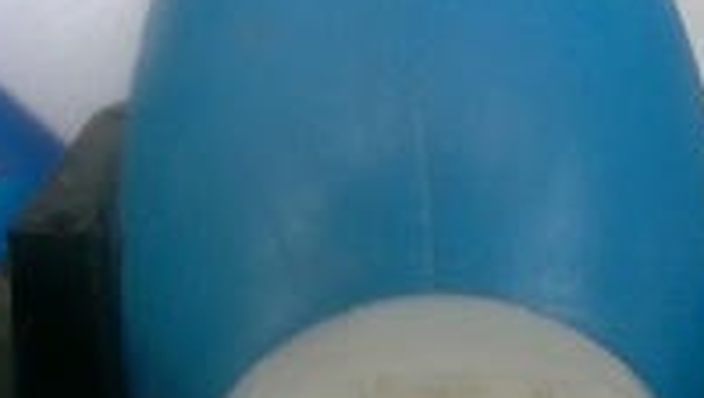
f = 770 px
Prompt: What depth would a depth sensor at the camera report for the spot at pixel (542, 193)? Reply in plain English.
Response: The spot at pixel (542, 193) sits about 6.7 centimetres away.

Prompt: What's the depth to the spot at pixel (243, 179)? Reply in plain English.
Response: Around 6.8 centimetres.

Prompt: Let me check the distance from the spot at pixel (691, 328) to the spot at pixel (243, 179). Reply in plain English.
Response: About 4.2 centimetres.

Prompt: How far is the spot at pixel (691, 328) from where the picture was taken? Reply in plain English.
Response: 7.1 centimetres from the camera.

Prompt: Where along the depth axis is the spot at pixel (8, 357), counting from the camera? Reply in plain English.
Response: 6.5 centimetres.

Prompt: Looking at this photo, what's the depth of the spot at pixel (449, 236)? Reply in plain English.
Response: Estimated at 6.5 centimetres.

